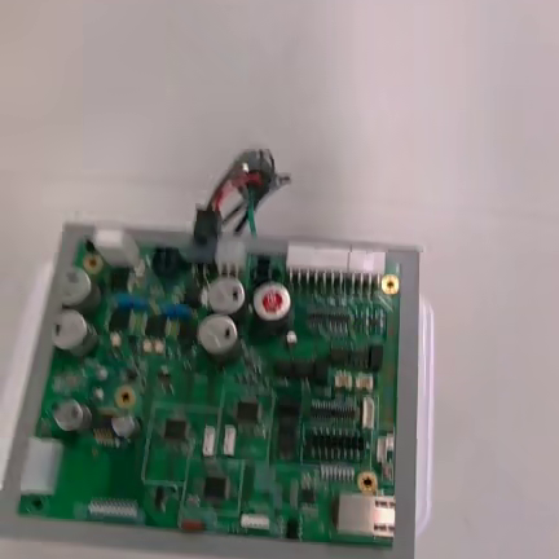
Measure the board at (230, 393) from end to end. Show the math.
Real size ≈ 17.2 cm
Opposite edges: (47, 381), (396, 405)
Size in the image = √((396 - 47)² + (405 - 381)²) = 350 px
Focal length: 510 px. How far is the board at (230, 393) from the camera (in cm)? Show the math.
Distance = focal length · real size / size in the image = 510 · 17.2 / 350 = 25.1 cm
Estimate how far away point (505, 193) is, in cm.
45.4
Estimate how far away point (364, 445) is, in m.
0.24
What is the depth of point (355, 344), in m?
0.26
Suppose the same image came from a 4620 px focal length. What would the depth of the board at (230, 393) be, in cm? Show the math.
Distance = focal length · real size / size in the image = 4620 · 17.2 / 350 = 227.0 cm
